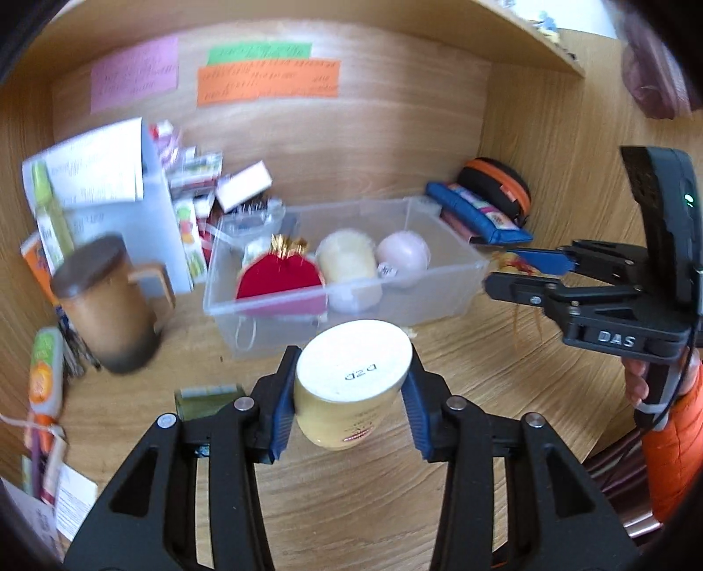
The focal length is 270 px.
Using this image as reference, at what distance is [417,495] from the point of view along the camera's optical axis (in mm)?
144

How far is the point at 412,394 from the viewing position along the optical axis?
0.087 meters

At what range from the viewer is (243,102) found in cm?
29.3

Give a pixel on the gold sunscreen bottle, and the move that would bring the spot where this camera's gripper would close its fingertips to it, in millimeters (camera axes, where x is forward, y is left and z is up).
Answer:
[352,389], offset (-51, 0, 2)

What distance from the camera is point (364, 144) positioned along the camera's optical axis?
1.326 ft

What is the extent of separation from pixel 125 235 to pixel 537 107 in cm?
63.9

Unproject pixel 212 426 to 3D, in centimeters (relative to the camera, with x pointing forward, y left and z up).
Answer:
(6.2, 4.0, -4.0)

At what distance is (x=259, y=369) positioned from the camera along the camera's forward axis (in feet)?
0.732

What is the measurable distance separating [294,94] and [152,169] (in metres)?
0.230

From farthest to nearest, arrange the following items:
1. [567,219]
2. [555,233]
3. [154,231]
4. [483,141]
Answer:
[483,141] > [555,233] > [567,219] > [154,231]

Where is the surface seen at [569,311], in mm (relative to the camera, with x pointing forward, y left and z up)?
(102, -108, -13)

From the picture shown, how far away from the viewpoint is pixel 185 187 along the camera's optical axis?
0.242 m

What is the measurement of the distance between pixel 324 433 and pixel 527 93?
0.563 m

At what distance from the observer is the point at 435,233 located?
0.314 metres

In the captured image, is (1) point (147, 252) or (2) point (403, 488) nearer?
(2) point (403, 488)

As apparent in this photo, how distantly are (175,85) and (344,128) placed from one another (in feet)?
0.883

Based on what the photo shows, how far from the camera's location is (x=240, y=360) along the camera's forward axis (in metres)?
0.227

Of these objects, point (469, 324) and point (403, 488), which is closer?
point (403, 488)
